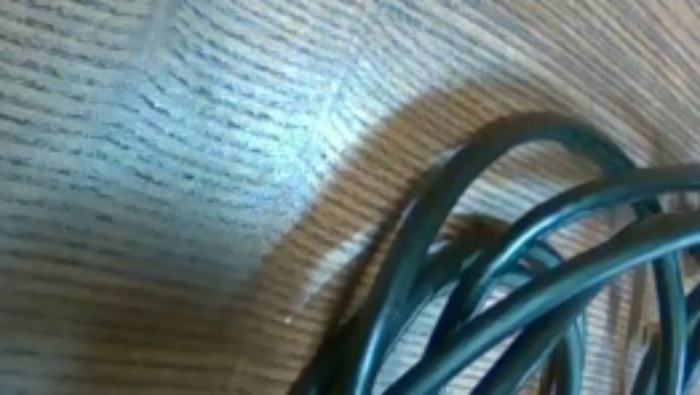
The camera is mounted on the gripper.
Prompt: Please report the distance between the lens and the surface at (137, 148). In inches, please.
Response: It's roughly 4.4 in from the lens.

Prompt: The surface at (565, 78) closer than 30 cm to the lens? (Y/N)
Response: Y

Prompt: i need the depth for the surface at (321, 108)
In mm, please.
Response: The depth is 136 mm.

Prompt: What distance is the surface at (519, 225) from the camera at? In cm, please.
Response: Maybe 17.2 cm.

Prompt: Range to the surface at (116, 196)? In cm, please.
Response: Around 11.2 cm.

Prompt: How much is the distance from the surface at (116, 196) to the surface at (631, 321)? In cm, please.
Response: Close to 18.4 cm.

